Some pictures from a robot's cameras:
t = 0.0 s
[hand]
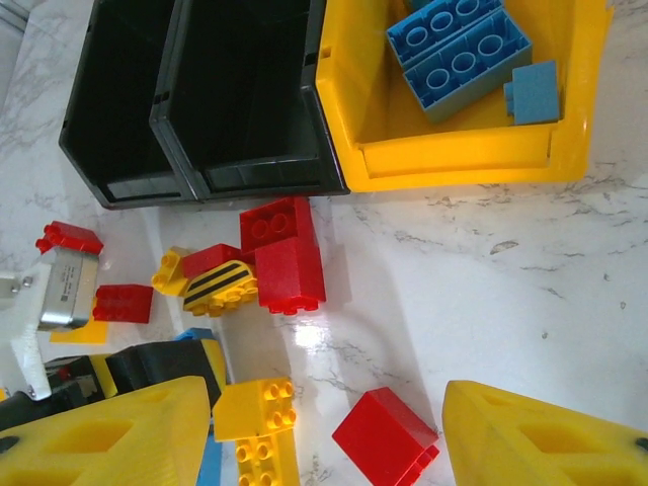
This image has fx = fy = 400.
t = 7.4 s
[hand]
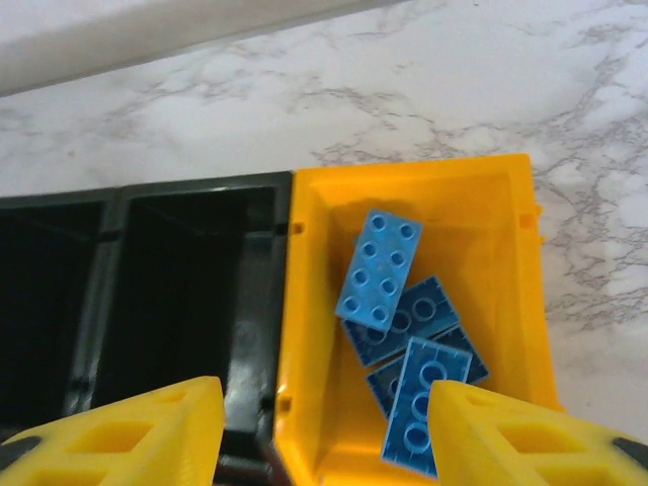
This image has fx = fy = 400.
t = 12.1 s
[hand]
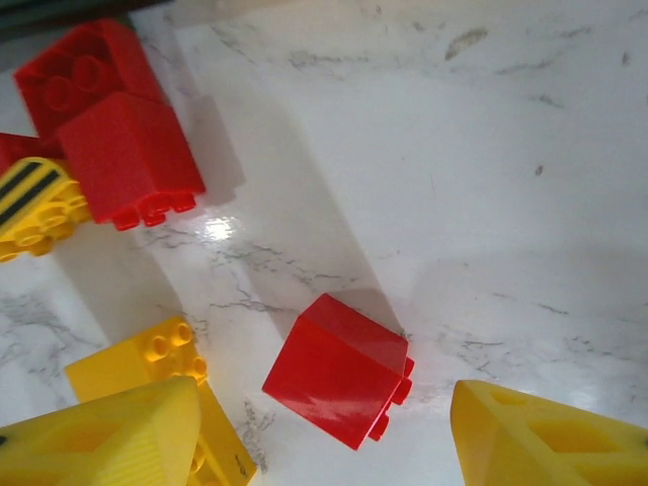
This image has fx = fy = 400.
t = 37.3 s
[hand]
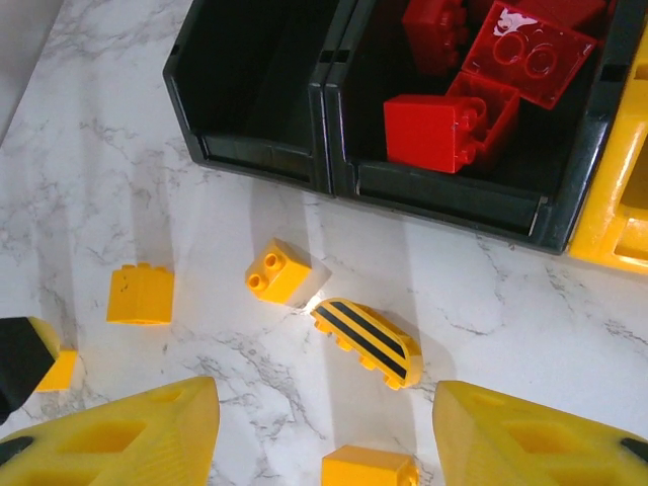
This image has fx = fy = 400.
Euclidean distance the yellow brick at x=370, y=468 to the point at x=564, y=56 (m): 0.211
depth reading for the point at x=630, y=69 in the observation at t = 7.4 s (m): 0.262
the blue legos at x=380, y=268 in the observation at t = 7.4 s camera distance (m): 0.220
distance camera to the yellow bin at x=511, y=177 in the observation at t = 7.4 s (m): 0.189
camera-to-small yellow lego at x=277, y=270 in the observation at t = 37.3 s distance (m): 0.239
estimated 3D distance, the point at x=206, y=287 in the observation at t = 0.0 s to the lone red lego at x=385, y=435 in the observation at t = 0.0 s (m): 0.150
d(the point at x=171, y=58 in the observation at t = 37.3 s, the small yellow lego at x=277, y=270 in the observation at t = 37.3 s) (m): 0.150
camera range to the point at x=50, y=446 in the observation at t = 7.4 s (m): 0.061
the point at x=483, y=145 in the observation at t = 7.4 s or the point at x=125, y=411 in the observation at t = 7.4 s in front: point at x=125, y=411 in the observation at t = 7.4 s
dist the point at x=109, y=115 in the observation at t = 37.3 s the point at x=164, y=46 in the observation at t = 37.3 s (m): 0.089
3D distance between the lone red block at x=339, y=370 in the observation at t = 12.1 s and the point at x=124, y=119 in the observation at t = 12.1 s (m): 0.113
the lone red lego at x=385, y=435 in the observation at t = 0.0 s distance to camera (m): 0.195
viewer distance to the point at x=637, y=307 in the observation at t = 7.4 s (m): 0.226
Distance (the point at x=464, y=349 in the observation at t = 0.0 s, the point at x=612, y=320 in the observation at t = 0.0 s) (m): 0.070
